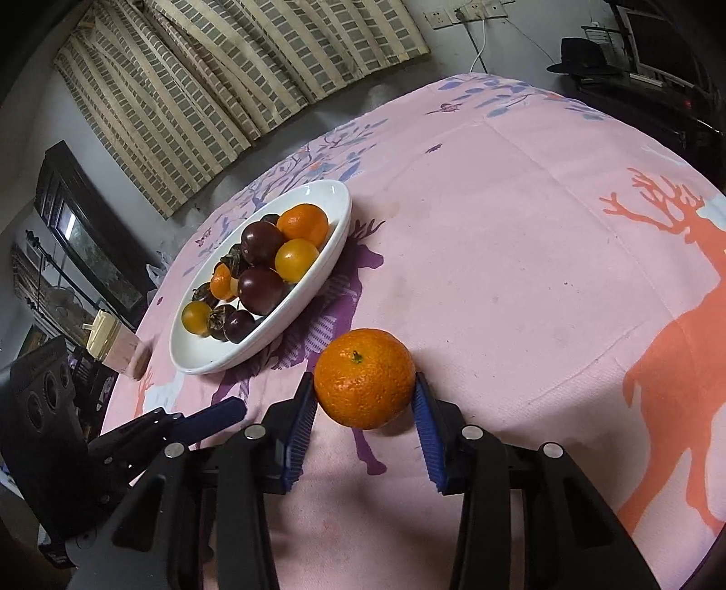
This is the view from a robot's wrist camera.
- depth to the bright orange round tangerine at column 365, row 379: 10.2 cm.
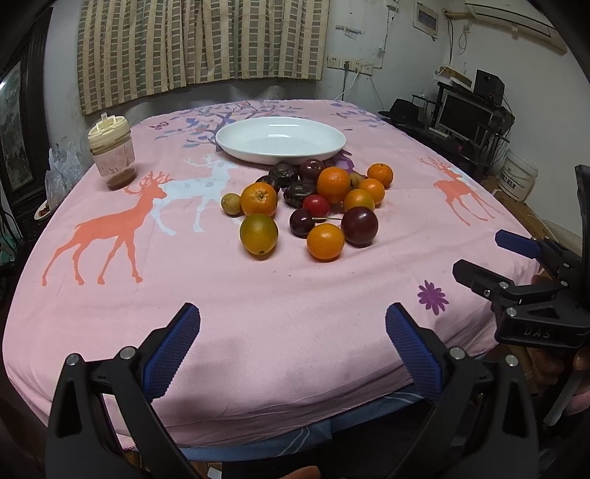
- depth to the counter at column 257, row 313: 17.1 cm.
